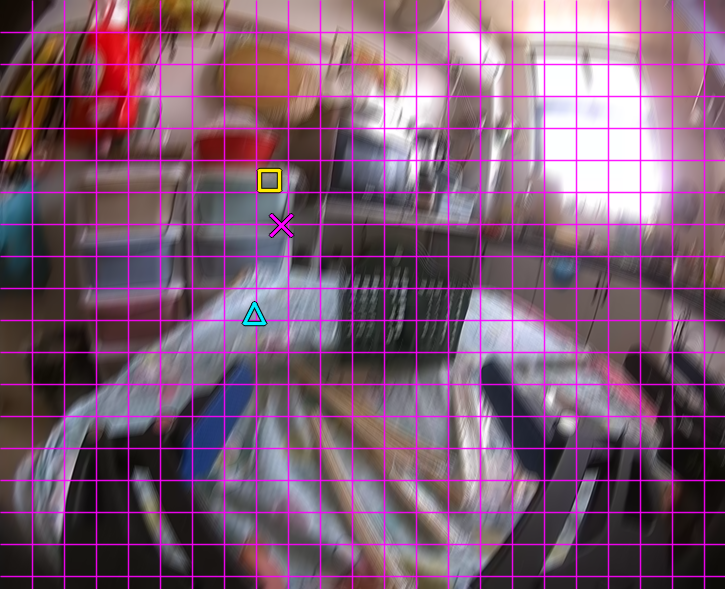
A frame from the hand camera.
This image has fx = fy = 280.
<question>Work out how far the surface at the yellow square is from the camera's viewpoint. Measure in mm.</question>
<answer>~725 millimeters</answer>
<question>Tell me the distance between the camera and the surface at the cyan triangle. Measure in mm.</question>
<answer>~487 millimeters</answer>
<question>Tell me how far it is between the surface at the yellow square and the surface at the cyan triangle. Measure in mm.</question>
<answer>~431 millimeters</answer>
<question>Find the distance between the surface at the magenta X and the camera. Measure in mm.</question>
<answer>~857 millimeters</answer>
